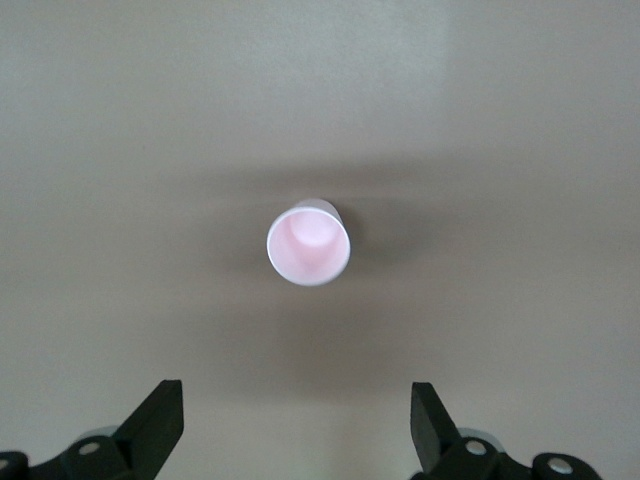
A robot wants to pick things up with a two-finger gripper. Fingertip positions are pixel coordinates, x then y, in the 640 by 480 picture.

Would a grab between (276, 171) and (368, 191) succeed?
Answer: No

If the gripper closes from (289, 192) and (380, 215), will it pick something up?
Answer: No

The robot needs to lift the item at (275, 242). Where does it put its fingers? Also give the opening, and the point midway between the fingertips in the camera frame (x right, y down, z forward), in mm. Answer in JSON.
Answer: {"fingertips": [[273, 216], [352, 234]], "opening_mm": 90, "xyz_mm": [-11, -21, 428]}

